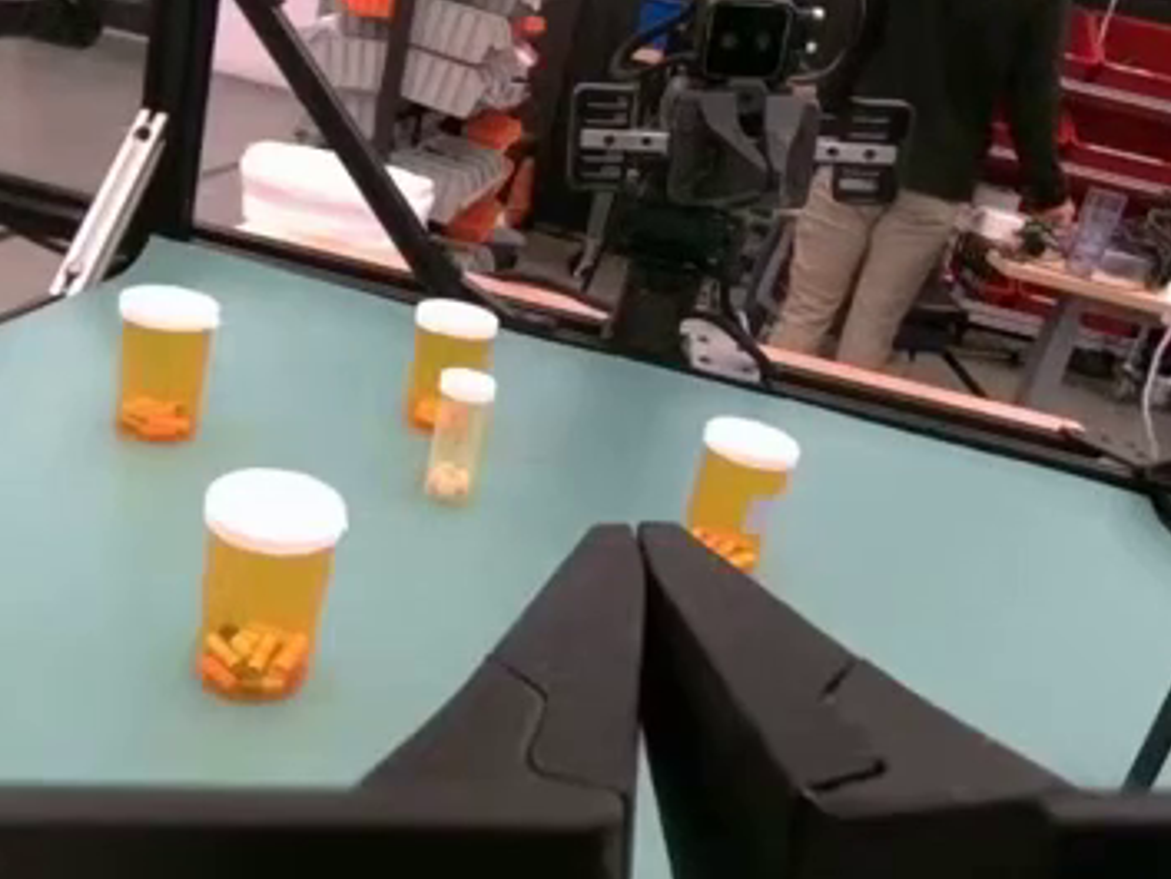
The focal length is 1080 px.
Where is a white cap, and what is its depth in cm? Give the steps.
Pixel: (273, 509)
Endpoints: (204, 512), (343, 512)
Size in pixels = 343 − 204 = 139 px
Physical size ≈ 4.4 cm
Distance from the camera = focal length × physical size / size in pixels = 1080 × 4.4 / 139 = 34.2 cm
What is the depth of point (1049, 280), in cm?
237.0
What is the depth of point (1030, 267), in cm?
240.2
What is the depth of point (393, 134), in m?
2.908
